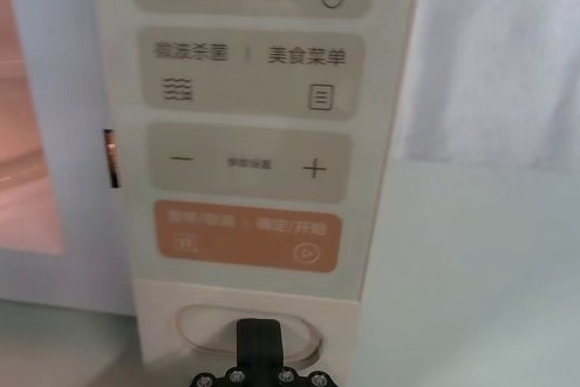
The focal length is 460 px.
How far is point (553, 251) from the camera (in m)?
0.28
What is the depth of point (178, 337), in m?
0.18
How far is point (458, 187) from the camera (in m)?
0.35
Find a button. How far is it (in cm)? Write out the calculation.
Position in the image: (195, 157)
Edges: (149, 154), (348, 169)
Apparent span = √((348 − 149)² + (169 − 154)²) = 200 px
Actual span ≈ 5.8 cm
Depth = focal length × actual span ÷ apparent span = 460 × 5.8 ÷ 200 = 13.3 cm
